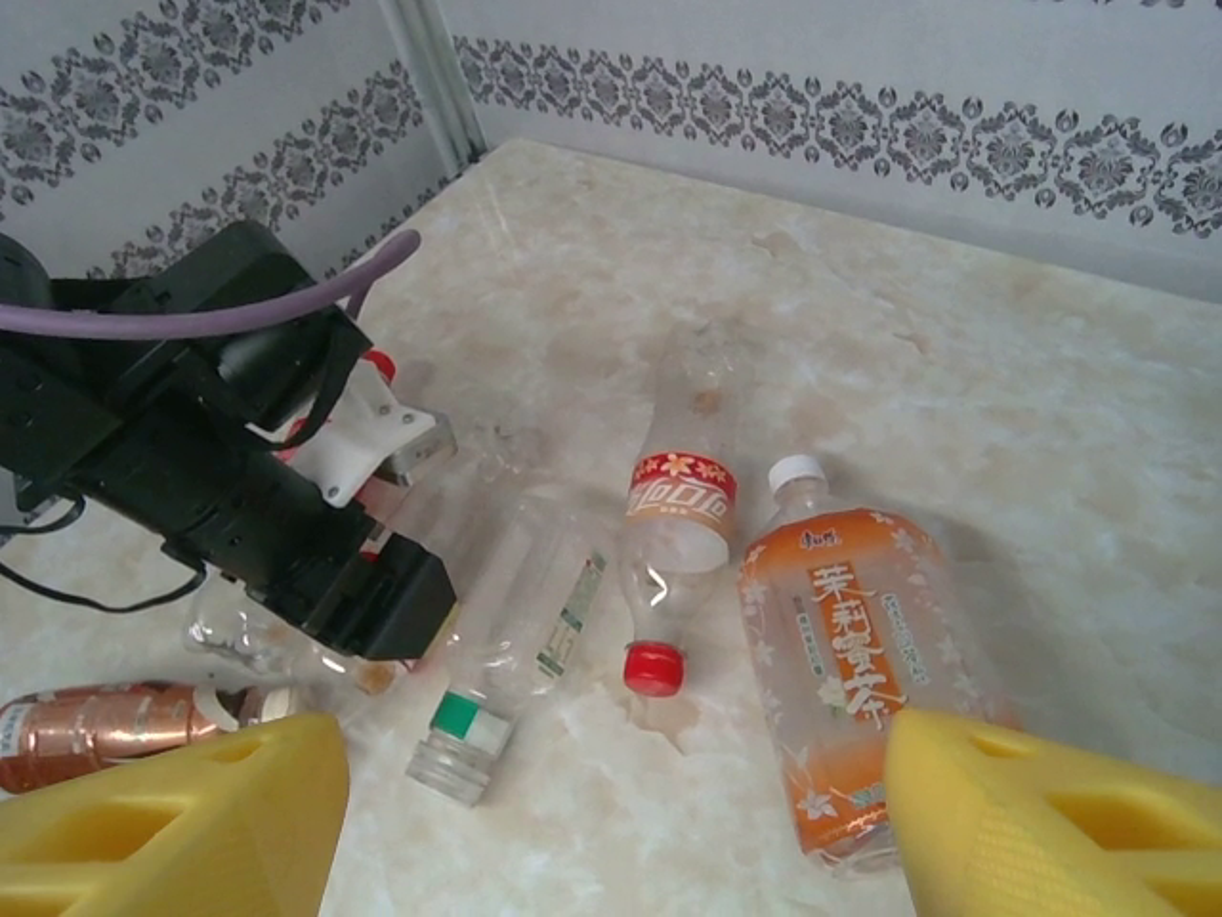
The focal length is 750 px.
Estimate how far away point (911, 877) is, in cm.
8.8
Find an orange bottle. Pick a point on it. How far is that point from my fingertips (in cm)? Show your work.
Where the fingertips would meet: at (616, 750), depth ~ 9.3 cm
Orange bottle: at (850, 612), depth ~ 33.0 cm
Ahead = object depth - fingertip depth = 33.0 - 9.3 = 23.7 cm
Right of the fingertips ~ 10.5 cm
Down from the fingertips ~ 2.9 cm
Distance = sqrt(ahead**2 + right**2 + down**2) = sqrt(23.7**2 + 10.5**2 + 2.9**2) = 26.1 cm
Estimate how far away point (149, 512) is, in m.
0.30
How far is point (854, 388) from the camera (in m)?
0.51
